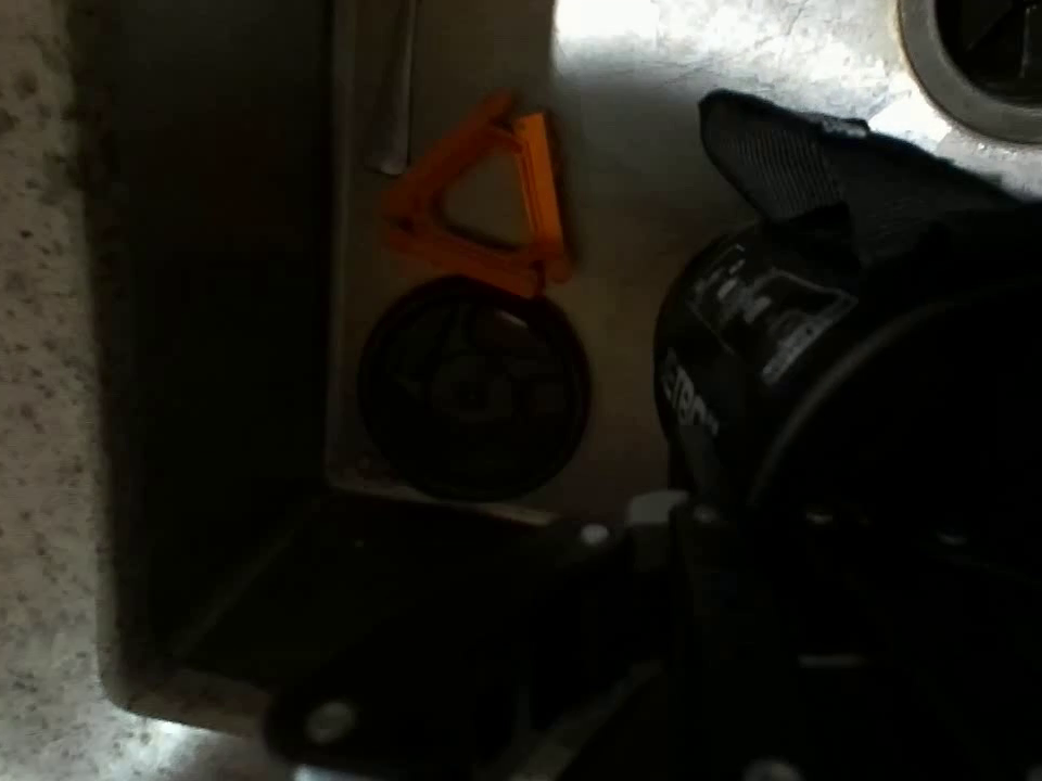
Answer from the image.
Can I get the width of the dark disc @ (472, 395)? Give it in m. 0.108 m.
Along the viewing direction, how far away is the drain @ (1034, 109)? Give it in m. 0.308 m.
